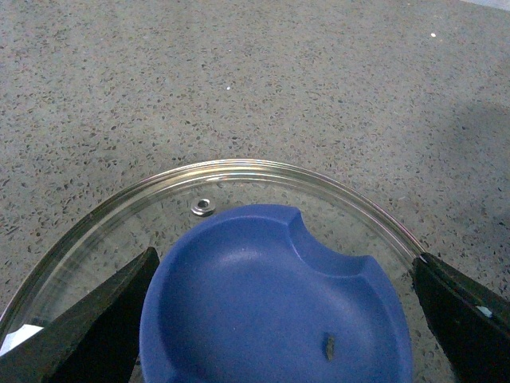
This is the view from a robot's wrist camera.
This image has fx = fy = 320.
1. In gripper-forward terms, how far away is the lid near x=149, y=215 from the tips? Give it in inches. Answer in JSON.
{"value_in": 1.4}
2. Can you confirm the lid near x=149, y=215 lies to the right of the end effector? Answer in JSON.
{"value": false}
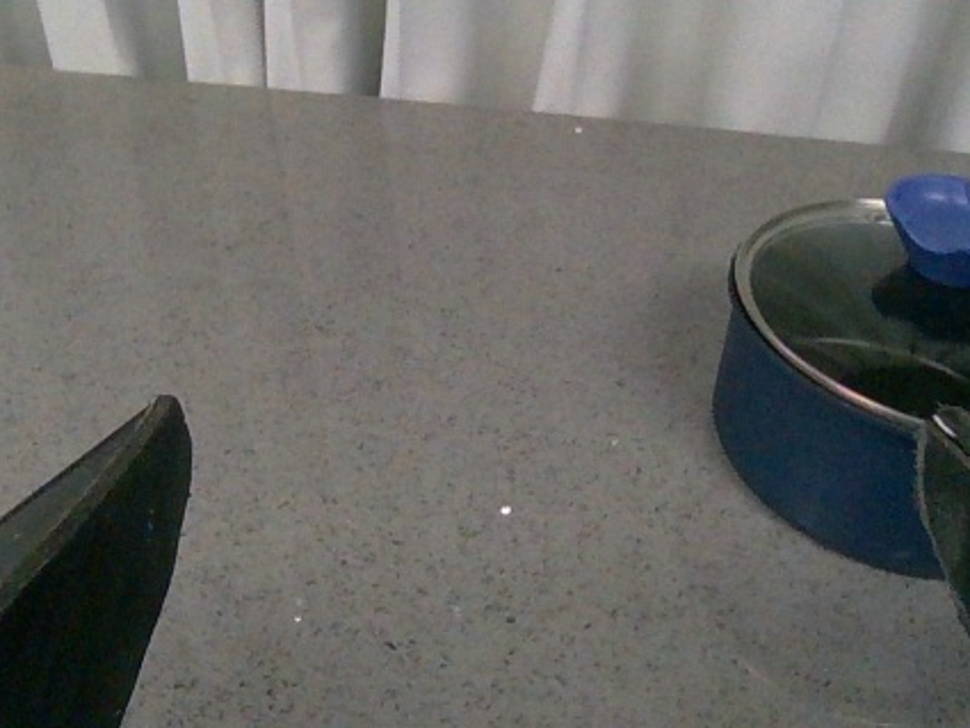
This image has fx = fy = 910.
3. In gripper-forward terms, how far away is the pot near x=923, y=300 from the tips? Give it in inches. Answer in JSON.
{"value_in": 9.8}
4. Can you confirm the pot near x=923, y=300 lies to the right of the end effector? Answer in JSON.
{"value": true}
